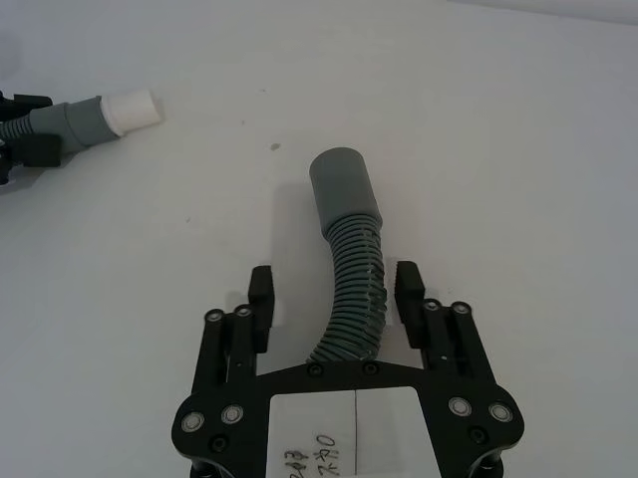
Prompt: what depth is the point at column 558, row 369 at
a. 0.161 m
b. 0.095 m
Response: a.

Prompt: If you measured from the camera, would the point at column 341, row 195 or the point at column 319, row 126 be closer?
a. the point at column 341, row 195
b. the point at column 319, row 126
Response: a.

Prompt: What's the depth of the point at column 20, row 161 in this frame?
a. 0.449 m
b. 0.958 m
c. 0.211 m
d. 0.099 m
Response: c.

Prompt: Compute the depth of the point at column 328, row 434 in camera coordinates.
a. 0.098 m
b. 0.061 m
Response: a.

